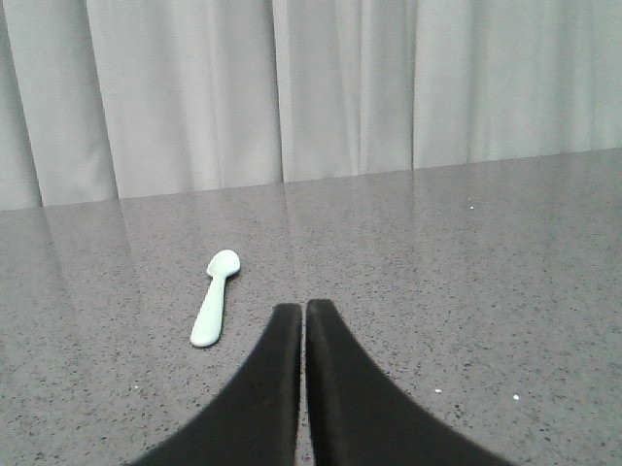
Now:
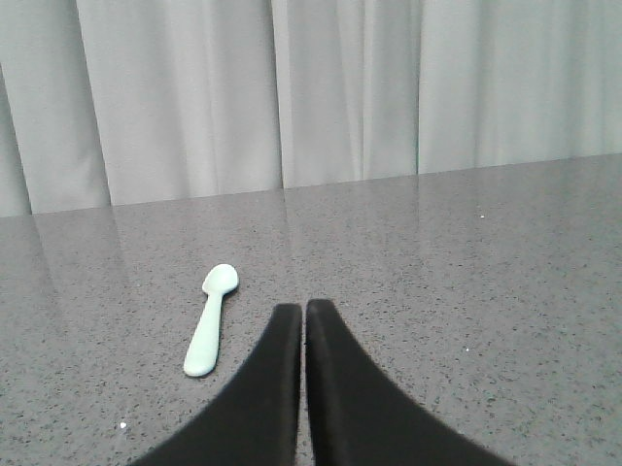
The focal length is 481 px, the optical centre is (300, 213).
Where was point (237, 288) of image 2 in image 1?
[239, 272]
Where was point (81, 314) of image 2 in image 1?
[94, 294]
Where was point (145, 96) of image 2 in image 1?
[151, 94]
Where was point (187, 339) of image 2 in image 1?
[193, 315]
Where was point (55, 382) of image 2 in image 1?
[74, 352]
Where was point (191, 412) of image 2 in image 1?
[198, 376]
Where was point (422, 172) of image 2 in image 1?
[416, 167]
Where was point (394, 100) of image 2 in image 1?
[389, 98]
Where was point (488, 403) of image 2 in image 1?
[464, 367]
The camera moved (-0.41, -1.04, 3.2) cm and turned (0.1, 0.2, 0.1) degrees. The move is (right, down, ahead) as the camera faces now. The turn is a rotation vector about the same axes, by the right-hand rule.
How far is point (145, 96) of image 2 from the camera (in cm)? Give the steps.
Same point in image 1: (151, 94)
Lens distortion: small
Without the rotation = (151, 94) rotated by (-0.1, -0.2, -0.1) degrees = (149, 95)
Parallax in x = 149 - 145 = 4 px, too small to triangulate
Estimated depth ~ 73.0 cm
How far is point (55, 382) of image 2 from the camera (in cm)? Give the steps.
Same point in image 1: (74, 352)
Lens distortion: small
Without the rotation = (74, 352) rotated by (-0.1, -0.2, -0.1) degrees = (72, 354)
Parallax in y = 354 - 382 = -28 px
Pixels from centre = 354 - 213 = 141 px
Depth = (focal length * move down - pixels from centre * move ahead) / parallax = (481 * (-1.04) - 141 * 3.2) / (-28) = (-500.24 - 451.2) / (-28) = -951.44 / (-28) = 34.0 cm
